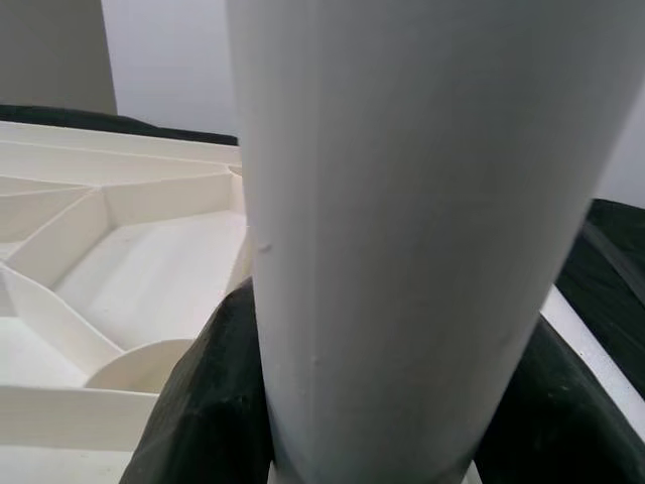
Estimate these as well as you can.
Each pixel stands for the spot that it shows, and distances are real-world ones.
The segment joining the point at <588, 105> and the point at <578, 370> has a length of 41 millimetres.
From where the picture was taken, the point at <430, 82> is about 41 millimetres away.
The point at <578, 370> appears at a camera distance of 62 millimetres.
